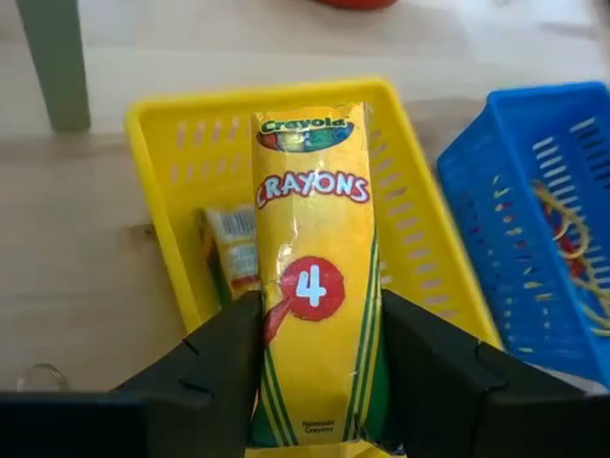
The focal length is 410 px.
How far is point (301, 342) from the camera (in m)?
0.08
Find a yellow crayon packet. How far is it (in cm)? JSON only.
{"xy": [225, 223], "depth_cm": 16.2}
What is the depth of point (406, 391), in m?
0.08
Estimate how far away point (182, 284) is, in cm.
12.3
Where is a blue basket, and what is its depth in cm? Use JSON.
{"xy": [550, 135], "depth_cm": 27.4}
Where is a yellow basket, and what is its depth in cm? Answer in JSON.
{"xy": [189, 131], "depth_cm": 14.9}
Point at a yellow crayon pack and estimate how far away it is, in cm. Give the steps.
Pixel: (324, 377)
Edge pixels: (259, 274), (376, 274)
Span in pixels = 376 - 259 = 117 px
Actual span ≈ 2.5 cm
Distance from the camera = focal length × actual span / span in pixels = 410 × 2.5 / 117 = 8.8 cm
